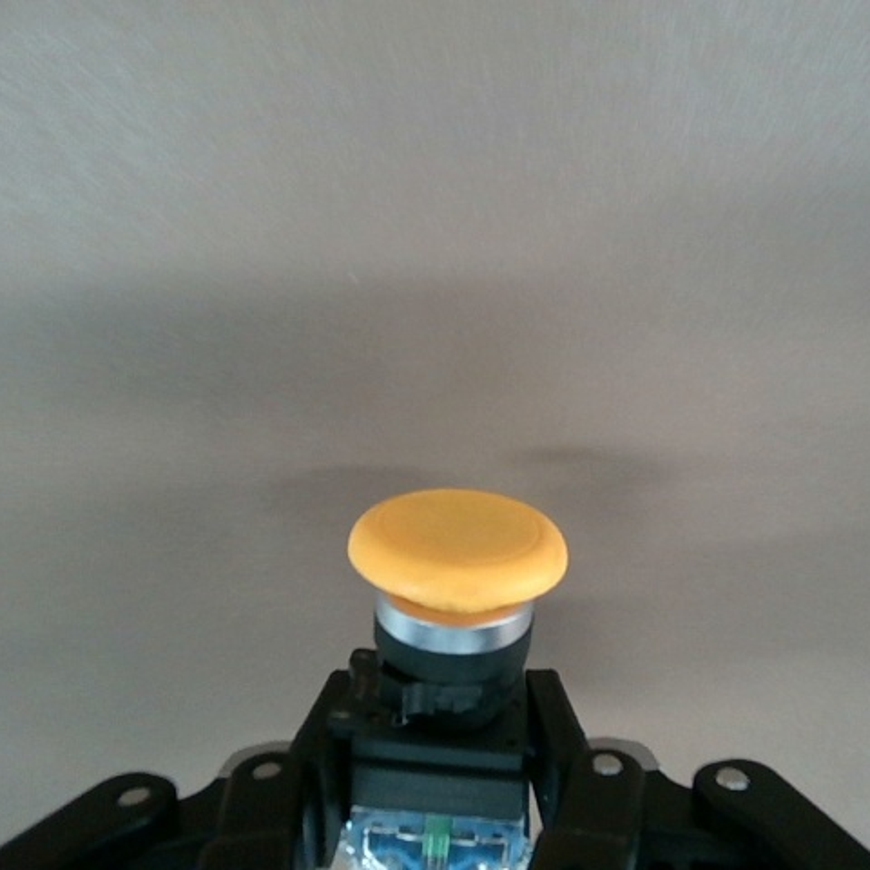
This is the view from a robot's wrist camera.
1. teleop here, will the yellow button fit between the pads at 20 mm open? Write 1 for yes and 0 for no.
0
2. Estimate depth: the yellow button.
117 mm, roughly.
